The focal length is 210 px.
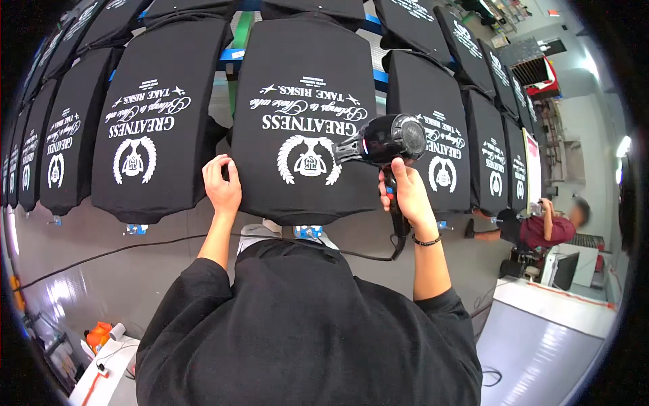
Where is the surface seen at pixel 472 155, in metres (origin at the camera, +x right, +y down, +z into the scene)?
(0.716, -0.225, 0.755)

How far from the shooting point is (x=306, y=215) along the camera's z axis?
0.55 metres

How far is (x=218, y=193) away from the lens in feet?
1.33

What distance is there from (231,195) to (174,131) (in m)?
0.26

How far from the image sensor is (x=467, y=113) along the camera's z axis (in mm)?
747

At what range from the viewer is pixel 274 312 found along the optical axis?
0.731 feet

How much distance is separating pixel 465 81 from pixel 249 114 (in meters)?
1.07

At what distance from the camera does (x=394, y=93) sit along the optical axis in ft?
2.05

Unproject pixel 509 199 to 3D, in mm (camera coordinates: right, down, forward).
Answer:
(1219, -29, 904)

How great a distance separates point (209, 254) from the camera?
38.0 centimetres

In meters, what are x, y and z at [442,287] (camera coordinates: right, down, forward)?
(0.225, 0.153, 0.308)

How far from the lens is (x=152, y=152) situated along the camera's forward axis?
410 mm

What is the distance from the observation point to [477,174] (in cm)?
76.7

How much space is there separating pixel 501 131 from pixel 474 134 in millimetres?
418

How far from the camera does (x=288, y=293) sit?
0.26 m

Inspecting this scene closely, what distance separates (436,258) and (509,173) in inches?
48.24
